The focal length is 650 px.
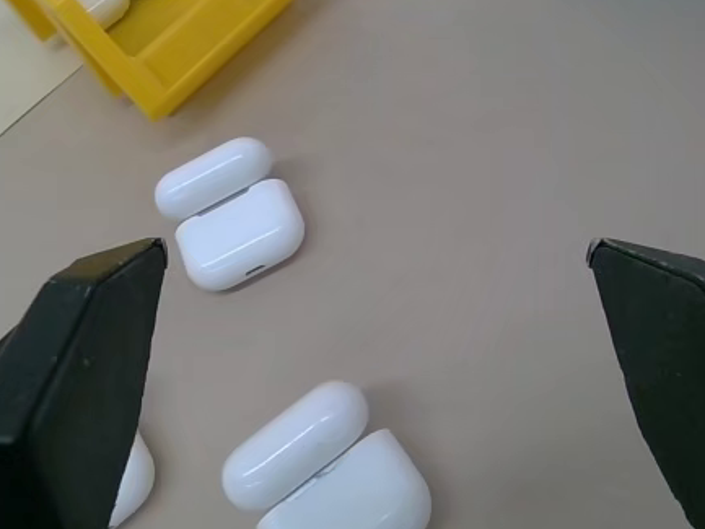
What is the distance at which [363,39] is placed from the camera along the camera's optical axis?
11.66 inches

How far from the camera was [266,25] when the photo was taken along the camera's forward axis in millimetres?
290

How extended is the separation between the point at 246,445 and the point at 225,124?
0.507ft

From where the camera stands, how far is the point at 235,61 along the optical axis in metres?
0.310

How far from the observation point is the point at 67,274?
7.7 cm

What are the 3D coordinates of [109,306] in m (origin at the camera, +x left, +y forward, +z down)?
(0.029, 0.076, 0.005)

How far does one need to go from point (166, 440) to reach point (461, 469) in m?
0.101

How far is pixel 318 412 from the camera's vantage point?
0.635 feet

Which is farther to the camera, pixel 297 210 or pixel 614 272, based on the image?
pixel 297 210

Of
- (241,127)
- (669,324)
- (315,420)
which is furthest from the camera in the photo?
(241,127)

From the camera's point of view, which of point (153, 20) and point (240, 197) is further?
point (153, 20)

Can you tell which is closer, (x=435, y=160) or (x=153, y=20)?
(x=435, y=160)

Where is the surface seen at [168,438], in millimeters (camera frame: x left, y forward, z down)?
(64, 224, 61)

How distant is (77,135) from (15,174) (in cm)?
3.7

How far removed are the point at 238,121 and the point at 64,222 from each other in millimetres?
93

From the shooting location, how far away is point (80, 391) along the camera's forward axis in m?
0.067

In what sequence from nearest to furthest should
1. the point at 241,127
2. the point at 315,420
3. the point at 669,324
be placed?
the point at 669,324 < the point at 315,420 < the point at 241,127

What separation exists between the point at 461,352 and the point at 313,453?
0.193ft

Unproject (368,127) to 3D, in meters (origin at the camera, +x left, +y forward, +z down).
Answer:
(-0.007, 0.271, -0.058)

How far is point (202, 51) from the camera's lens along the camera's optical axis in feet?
0.892

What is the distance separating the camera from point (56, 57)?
0.348 m

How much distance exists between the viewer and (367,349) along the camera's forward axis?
0.222m

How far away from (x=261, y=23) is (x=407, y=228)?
4.84 inches
